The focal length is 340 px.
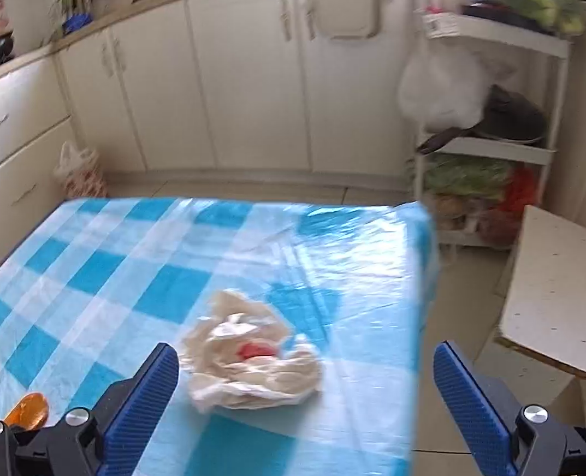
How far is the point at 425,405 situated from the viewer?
1.820 feet

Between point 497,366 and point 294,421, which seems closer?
point 294,421

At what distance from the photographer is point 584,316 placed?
1.175 ft

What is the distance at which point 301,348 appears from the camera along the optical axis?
0.18m

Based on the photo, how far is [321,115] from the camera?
1.00 metres

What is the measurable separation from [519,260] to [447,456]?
0.37 meters

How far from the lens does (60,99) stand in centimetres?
116.7

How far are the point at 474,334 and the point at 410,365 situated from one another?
1.940 feet

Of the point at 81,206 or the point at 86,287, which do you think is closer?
the point at 86,287

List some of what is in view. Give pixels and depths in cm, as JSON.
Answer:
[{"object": "white stool", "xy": [552, 295], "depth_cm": 40.3}, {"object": "crumpled paper wad", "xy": [249, 363], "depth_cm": 17.7}]

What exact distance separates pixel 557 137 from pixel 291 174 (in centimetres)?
87.3

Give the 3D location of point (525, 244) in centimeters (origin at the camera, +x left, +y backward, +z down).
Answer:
(-41.3, -49.5, 0.7)

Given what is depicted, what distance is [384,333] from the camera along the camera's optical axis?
21.1cm

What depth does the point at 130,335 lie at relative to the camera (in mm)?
236

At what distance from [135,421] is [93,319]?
22.4 cm

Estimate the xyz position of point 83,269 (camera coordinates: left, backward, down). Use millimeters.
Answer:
(224, -307, 31)

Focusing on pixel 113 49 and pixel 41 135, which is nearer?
pixel 113 49

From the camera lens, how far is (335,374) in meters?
0.19
